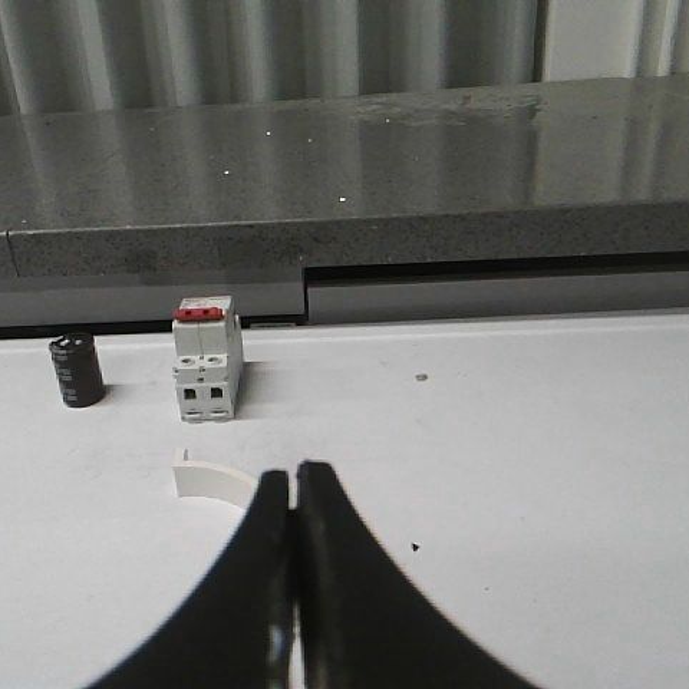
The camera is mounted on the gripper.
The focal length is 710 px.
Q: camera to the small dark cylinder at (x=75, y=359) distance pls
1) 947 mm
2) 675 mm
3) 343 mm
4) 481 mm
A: 4
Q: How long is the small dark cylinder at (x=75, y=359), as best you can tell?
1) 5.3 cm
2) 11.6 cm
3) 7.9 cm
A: 1
